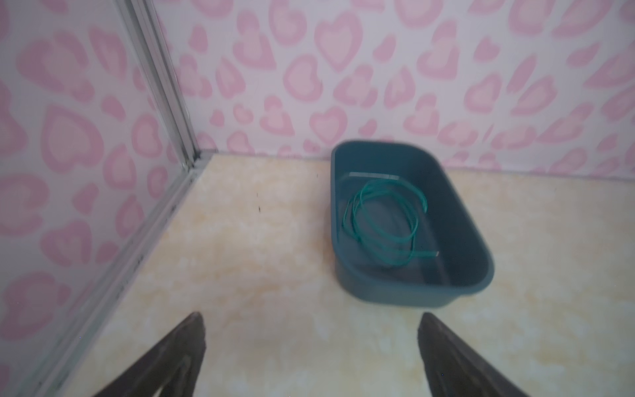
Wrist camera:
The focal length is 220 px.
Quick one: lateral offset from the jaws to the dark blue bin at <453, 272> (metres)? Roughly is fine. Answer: 0.17 m to the right.
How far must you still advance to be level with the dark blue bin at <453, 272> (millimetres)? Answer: 134 mm in the pointing direction.
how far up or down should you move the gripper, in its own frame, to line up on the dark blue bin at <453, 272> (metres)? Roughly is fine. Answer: The gripper should go 0.10 m down.
